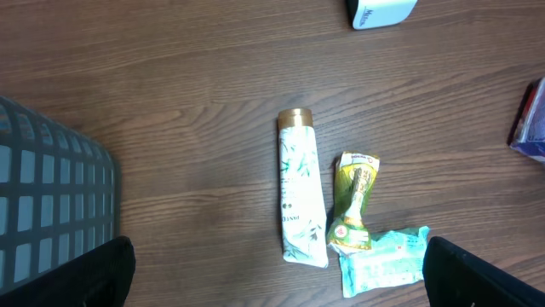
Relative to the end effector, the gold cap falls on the right.
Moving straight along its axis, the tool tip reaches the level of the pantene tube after 228 millimeters.
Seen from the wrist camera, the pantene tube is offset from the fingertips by 37 millimeters right.
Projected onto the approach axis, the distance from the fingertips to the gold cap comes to 288 millimeters.
